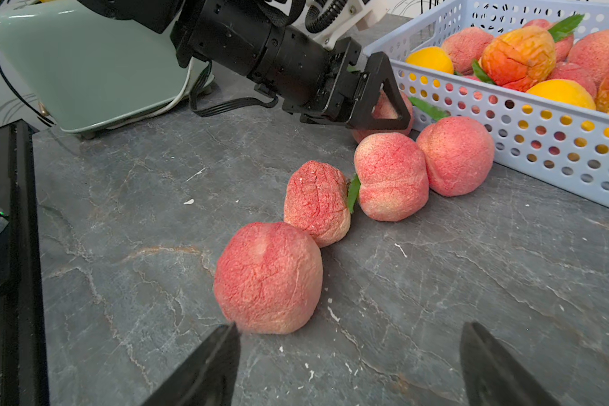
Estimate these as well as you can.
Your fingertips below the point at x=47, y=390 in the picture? Nope.
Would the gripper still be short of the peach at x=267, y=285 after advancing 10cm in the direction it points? Nope.
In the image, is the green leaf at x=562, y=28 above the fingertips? Yep.
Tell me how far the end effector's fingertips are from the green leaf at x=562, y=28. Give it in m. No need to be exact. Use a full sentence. The green leaf at x=562, y=28 is located 0.43m from the end effector's fingertips.
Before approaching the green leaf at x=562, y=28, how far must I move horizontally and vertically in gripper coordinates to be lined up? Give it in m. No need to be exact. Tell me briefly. You'd move 0.26m right and 0.06m up.
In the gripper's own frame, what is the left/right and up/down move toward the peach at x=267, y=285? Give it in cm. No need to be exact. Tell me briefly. Move 5cm left and 6cm down.
